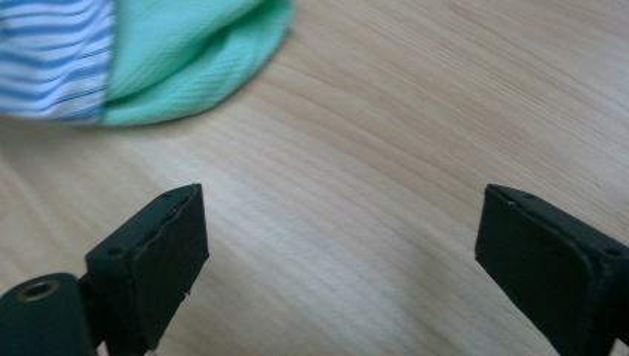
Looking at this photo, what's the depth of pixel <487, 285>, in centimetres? roughly 11 cm
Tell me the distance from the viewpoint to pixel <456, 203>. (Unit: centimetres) roughly 13 cm
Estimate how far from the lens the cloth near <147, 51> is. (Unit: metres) roughly 0.14 m
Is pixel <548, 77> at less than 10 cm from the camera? no
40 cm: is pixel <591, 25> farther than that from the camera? no
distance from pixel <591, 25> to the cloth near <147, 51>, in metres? roughly 0.23 m
